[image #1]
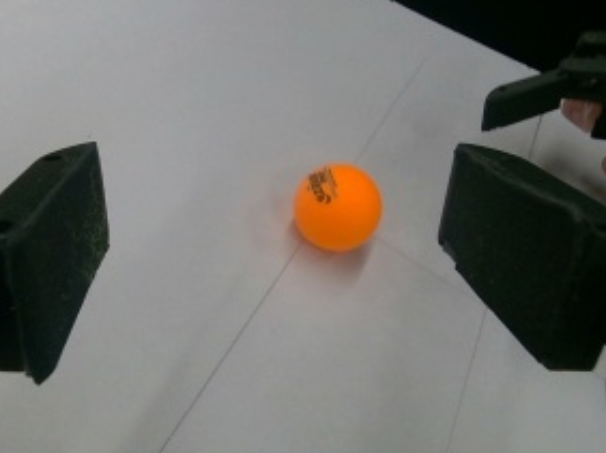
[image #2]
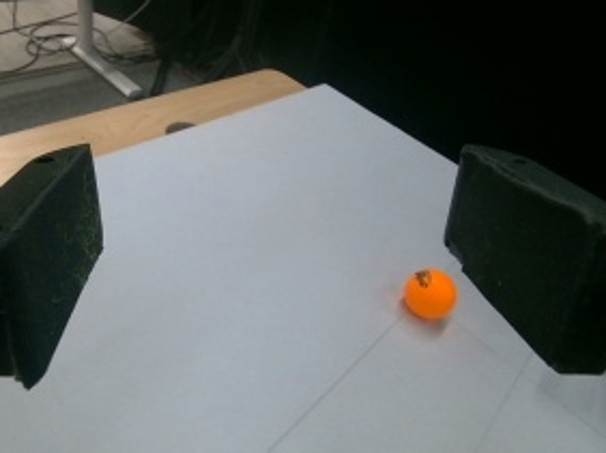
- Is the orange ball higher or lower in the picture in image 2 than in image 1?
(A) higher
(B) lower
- B
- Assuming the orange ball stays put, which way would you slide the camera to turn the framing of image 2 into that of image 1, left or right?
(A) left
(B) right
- B
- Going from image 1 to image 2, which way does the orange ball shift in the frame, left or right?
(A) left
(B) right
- B
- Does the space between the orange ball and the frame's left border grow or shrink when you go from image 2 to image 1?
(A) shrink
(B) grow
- A
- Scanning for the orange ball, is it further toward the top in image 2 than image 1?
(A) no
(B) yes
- A
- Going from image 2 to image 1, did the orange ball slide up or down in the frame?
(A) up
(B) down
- A
